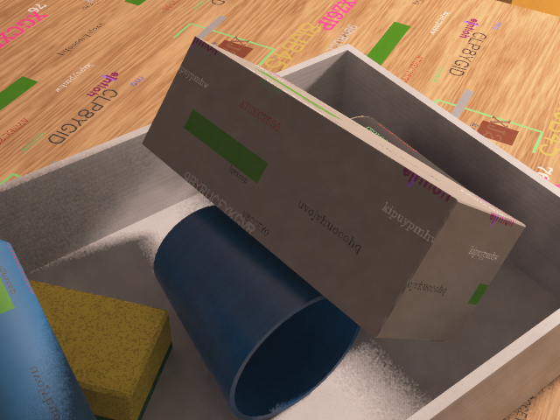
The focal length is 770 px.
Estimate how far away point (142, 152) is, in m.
0.498
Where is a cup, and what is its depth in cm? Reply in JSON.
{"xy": [243, 309], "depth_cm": 38.0}
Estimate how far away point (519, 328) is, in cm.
47.6
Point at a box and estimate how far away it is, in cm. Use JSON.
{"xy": [332, 197], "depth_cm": 37.2}
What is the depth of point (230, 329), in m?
0.380
